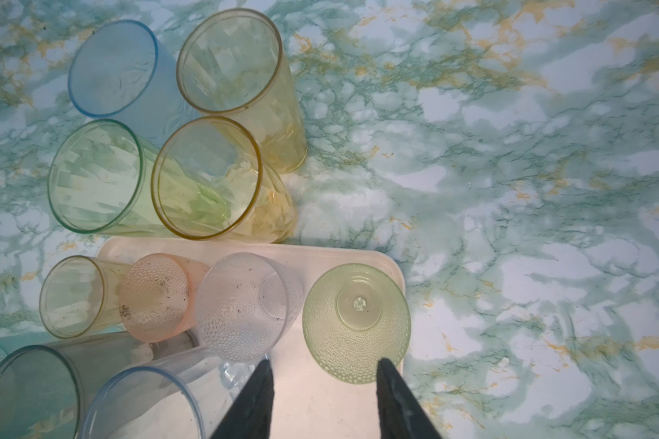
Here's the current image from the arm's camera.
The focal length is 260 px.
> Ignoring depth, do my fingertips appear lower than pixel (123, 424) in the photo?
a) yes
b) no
b)
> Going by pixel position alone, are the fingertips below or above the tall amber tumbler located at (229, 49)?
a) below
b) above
a)
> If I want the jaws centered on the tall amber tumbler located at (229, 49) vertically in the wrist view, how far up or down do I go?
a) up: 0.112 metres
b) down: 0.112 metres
a)
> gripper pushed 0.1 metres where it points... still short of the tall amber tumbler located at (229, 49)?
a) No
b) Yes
b)
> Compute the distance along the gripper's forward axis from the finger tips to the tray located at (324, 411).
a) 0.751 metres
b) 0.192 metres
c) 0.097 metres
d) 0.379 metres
c)
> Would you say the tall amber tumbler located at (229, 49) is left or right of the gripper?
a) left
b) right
a)
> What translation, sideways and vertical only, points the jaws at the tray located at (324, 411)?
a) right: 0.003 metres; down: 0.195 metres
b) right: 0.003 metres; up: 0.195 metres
a)
